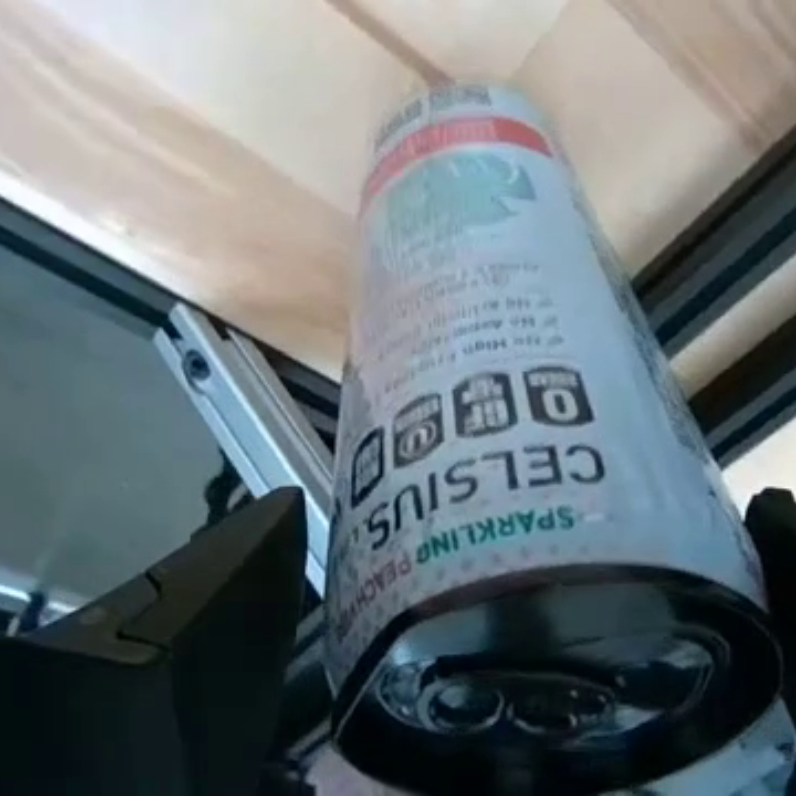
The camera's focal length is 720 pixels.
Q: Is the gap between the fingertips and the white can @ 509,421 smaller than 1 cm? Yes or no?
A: no
